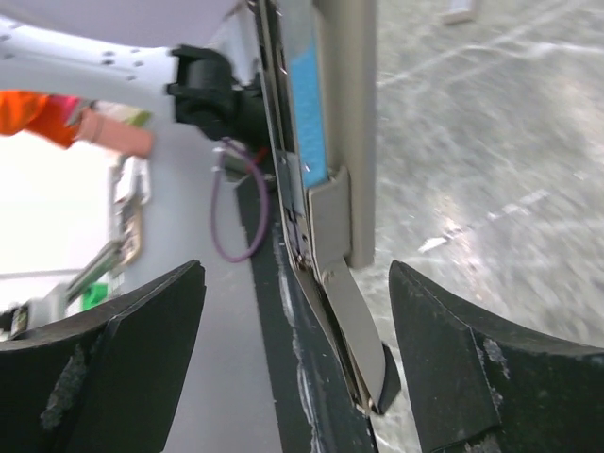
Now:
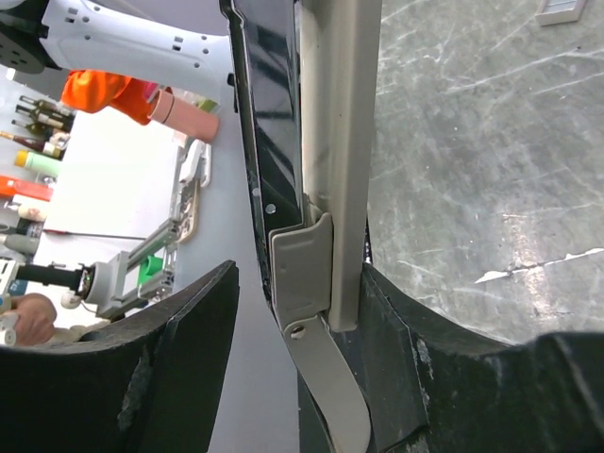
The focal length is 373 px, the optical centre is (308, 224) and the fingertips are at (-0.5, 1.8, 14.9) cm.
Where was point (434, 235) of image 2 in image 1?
[378, 216]
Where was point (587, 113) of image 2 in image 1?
[490, 95]
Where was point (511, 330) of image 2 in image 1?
[455, 287]
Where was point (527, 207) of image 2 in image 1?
[453, 179]
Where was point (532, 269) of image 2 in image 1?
[464, 231]
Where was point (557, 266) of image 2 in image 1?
[484, 226]
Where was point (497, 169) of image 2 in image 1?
[425, 150]
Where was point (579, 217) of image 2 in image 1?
[495, 182]
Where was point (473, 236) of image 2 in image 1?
[412, 211]
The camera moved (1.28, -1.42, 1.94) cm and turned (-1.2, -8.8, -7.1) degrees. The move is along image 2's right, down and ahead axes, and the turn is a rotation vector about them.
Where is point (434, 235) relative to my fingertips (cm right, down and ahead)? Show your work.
In image 1: (378, 216)
Lens distortion: small
Without the rotation = (378, 216) rotated by (1.2, 8.8, 7.1) degrees = (440, 220)
Disparity in y = 220 − 235 = -15 px
Pixels from centre = 220 − 224 = -4 px
Depth = (focal length × move down − pixels from centre × move ahead) ÷ disparity = (373 × (-1.42) − (-4) × 1.94) ÷ (-15) = (-529.66 − (-7.76)) ÷ (-15) = -521.9 ÷ (-15) = 34.8 cm
Right of the camera = (x − centre x) × depth ÷ focal length = (434 − 308) × 34.8 ÷ 373 = 11.8 cm
Down from the camera = (y − centre y) × depth ÷ focal length = (235 − 224) × 34.8 ÷ 373 = 1.0 cm
Offset = (right, down, depth) − fingertips = (11.8, 1.0, 34.8) − (-0.5, 1.8, 14.9) = (12.3, -0.8, 19.9) cm
Would closing now pinch that exact spot? no
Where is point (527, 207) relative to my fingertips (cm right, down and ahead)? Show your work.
In image 1: (453, 179)
Lens distortion: small
Without the rotation = (453, 179) rotated by (1.2, 8.8, 7.1) degrees = (530, 191)
Disparity in y = 191 − 207 = -16 px
Pixels from centre = 191 − 224 = -33 px
Depth = (focal length × move down − pixels from centre × move ahead) ÷ disparity = (373 × (-1.42) − (-33) × 1.94) ÷ (-16) = (-529.66 − (-64.02)) ÷ (-16) = -465.64 ÷ (-16) = 29.1 cm
Right of the camera = (x − centre x) × depth ÷ focal length = (527 − 308) × 29.1 ÷ 373 = 17.1 cm
Down from the camera = (y − centre y) × depth ÷ focal length = (207 − 224) × 29.1 ÷ 373 = -1.3 cm
Offset = (right, down, depth) − fingertips = (17.1, -1.3, 29.1) − (-0.5, 1.8, 14.9) = (17.6, -3.1, 14.2) cm
Would closing now pinch that exact spot? no
